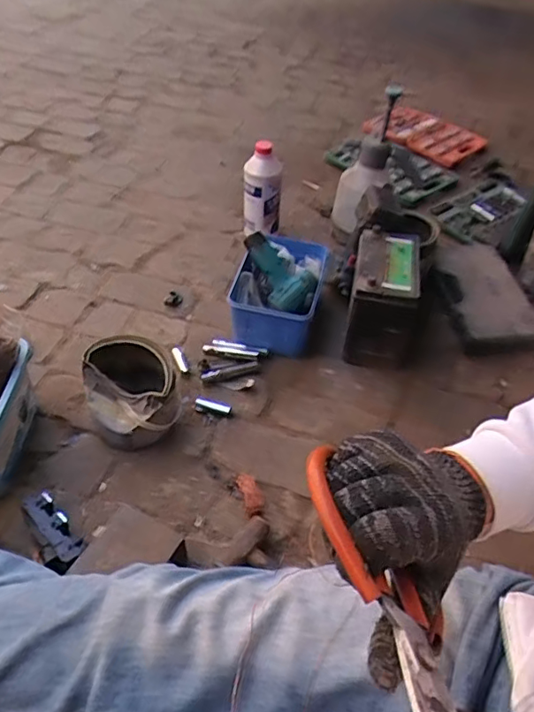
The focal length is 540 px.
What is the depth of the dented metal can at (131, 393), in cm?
95.8
